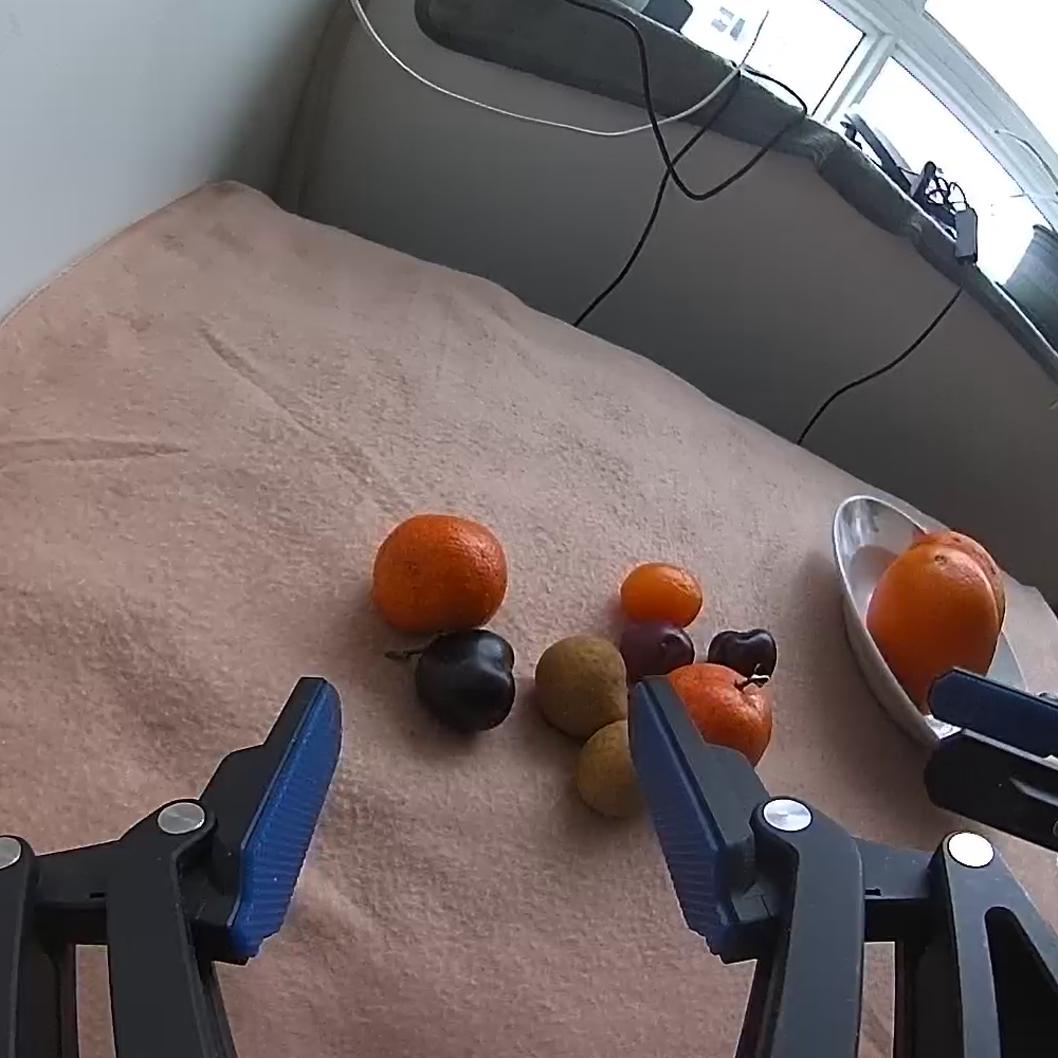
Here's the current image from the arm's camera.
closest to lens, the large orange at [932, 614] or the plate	The large orange.
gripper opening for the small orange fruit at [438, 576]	4 centimeters.
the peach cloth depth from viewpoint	14 centimeters.
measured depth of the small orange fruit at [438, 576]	17 centimeters.
